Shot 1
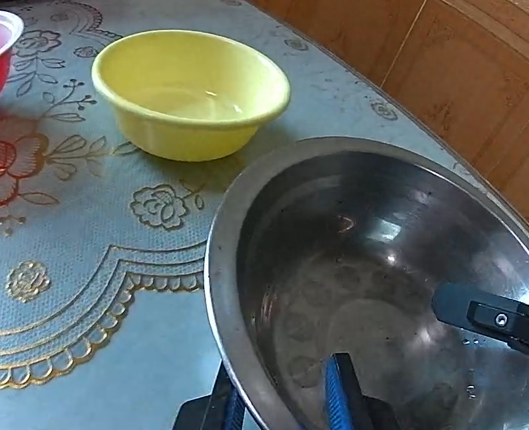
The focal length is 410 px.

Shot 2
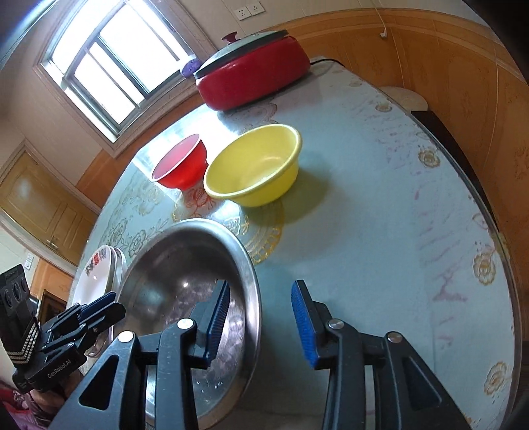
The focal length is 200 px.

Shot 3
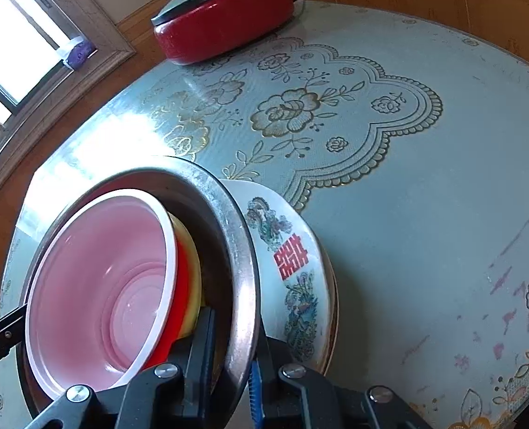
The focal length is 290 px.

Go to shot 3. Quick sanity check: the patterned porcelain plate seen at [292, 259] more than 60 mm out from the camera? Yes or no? Yes.
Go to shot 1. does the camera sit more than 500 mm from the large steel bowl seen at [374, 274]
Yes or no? No.
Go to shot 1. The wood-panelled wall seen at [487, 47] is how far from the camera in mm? The scene depth at the wood-panelled wall seen at [487, 47] is 841 mm.
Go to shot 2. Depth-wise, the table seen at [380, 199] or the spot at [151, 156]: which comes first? Of the table seen at [380, 199] and the spot at [151, 156], the shallower in depth is the table seen at [380, 199].
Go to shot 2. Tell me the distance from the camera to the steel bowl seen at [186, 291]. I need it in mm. The camera sees the steel bowl seen at [186, 291] at a depth of 185 mm.
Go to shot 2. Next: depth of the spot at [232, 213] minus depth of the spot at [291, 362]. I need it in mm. Measured from the camera, the spot at [232, 213] sits behind the spot at [291, 362] by 115 mm.
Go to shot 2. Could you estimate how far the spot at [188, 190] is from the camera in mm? The picture puts the spot at [188, 190] at a depth of 330 mm.
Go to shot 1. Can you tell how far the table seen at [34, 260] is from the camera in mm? Measured from the camera, the table seen at [34, 260] is 170 mm away.
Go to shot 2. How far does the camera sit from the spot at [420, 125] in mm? From where the picture was taken, the spot at [420, 125] is about 175 mm away.
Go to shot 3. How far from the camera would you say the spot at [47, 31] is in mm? The camera's distance to the spot at [47, 31] comes out to 900 mm.
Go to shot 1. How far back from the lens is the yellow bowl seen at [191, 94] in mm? The z-distance from the camera to the yellow bowl seen at [191, 94] is 278 mm.
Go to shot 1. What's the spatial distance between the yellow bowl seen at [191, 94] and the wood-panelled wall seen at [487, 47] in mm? The direct distance between the yellow bowl seen at [191, 94] and the wood-panelled wall seen at [487, 47] works out to 884 mm.
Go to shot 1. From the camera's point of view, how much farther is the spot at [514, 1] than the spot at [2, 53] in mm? The depth gap between the spot at [2, 53] and the farther spot at [514, 1] is 564 mm.
